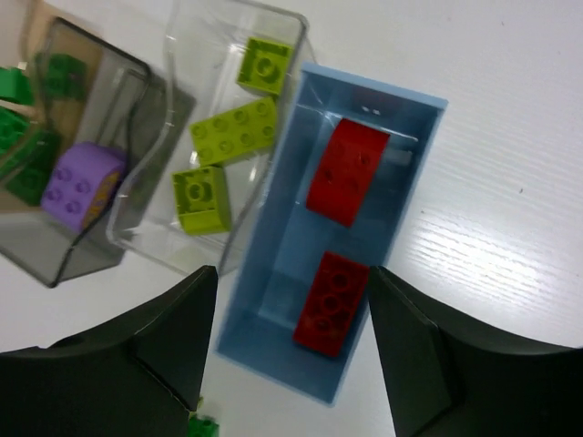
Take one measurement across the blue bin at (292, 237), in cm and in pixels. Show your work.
Physical span ~ 16.4 cm
Edges: (265, 376), (376, 81)
Span in the image = sqrt((376 - 265)**2 + (376 - 81)**2) = 315 px
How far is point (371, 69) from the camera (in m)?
0.24
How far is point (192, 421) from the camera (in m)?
0.28
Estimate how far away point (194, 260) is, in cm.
28.1
